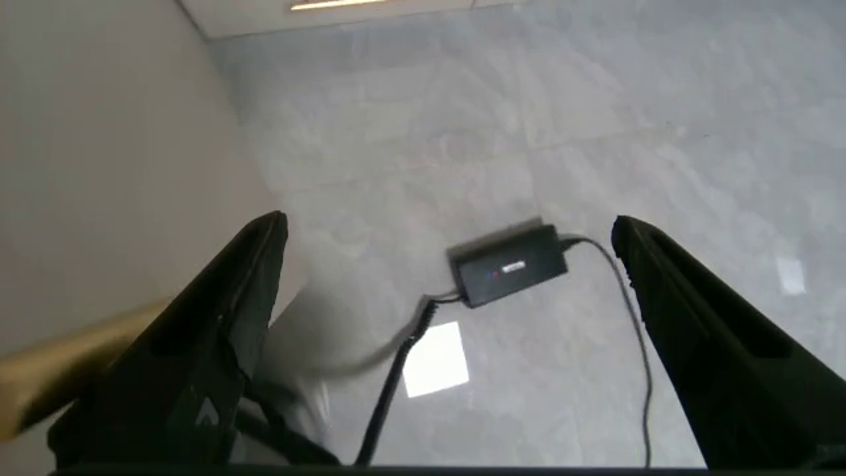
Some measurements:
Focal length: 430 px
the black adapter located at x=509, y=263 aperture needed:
0.100 meters
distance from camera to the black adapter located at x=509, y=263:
0.775 meters
